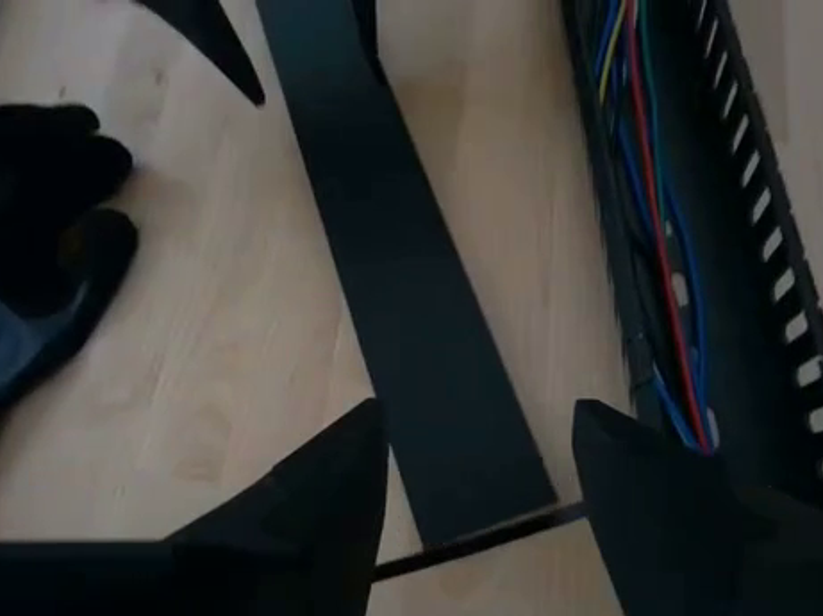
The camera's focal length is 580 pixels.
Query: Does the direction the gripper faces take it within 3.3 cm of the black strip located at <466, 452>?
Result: No.
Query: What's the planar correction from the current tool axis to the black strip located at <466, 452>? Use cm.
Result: Right by 0.2 cm and down by 6.0 cm.
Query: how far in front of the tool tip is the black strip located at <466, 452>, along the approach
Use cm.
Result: 8.7 cm.
